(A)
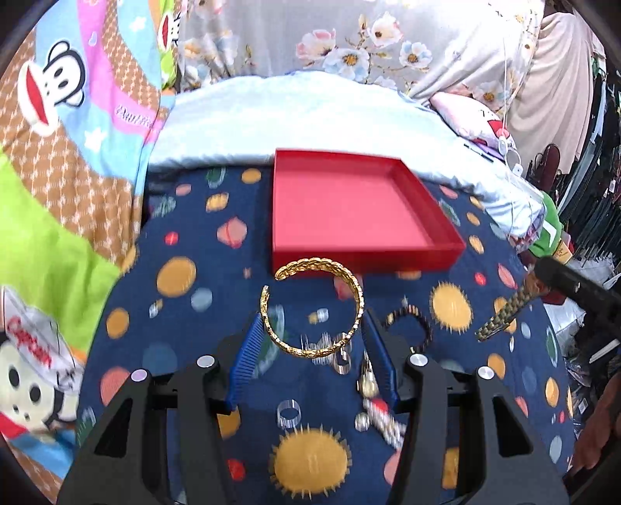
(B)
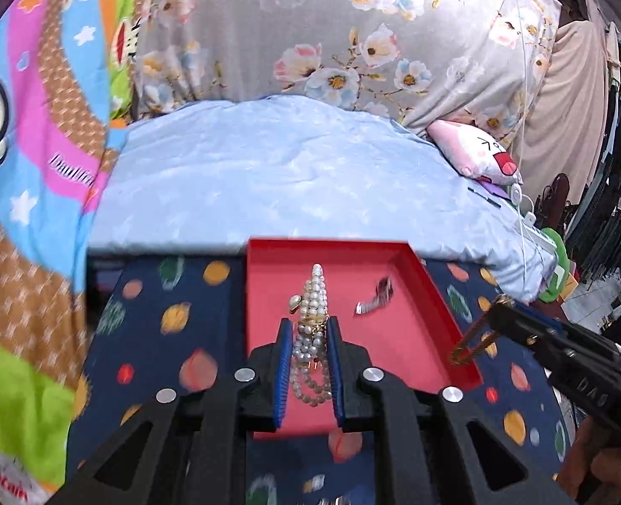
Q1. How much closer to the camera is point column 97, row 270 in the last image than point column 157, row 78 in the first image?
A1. 16.4 centimeters

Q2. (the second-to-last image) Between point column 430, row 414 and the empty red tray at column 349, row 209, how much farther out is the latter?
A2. 31.1 centimeters

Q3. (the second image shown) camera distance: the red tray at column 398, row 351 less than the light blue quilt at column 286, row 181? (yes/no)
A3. yes

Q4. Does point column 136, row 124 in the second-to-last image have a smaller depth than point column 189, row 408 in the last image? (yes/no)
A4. no

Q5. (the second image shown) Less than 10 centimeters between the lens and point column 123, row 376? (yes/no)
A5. no

